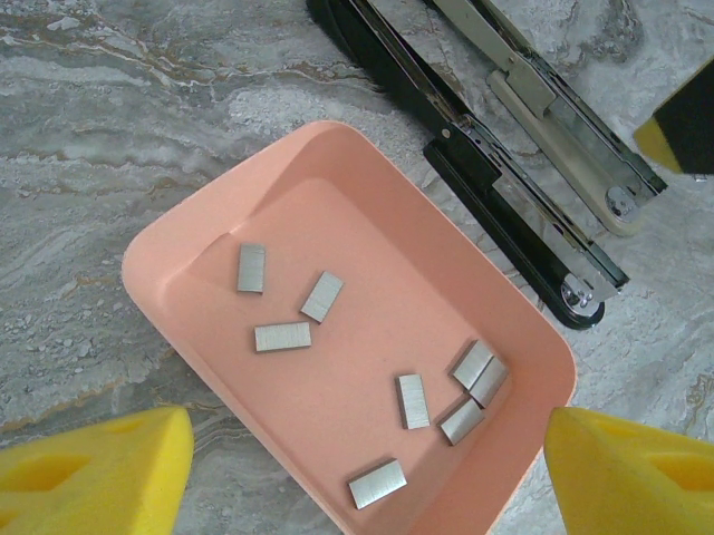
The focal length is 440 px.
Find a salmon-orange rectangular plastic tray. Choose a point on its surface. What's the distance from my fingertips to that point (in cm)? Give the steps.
Where the fingertips would meet: pixel (368, 432), depth: about 9.3 cm
Salmon-orange rectangular plastic tray: pixel (328, 205), depth: about 24.8 cm
Forward = object depth - fingertip depth = 24.8 - 9.3 = 15.5 cm
Right of the fingertips: about -2.0 cm
Down from the fingertips: about -7.0 cm
Straight-line distance = sqrt(forward^2 + right^2 + down^2) = sqrt(15.5^2 + (-2.0)^2 + (-7.0)^2) = 17.1 cm
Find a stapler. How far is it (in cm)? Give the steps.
Location: (571, 273)
Edges: (439, 173), (488, 128)
Size in pixels = sqrt((488 - 439)^2 + (173 - 128)^2) = 67 px
Actual size: about 4.0 cm
Distance = focal length * actual size / size in pixels = 440 * 4.0 / 67 = 26.3 cm
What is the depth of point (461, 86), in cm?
31.5
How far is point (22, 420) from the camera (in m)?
0.177
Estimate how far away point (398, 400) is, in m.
0.220
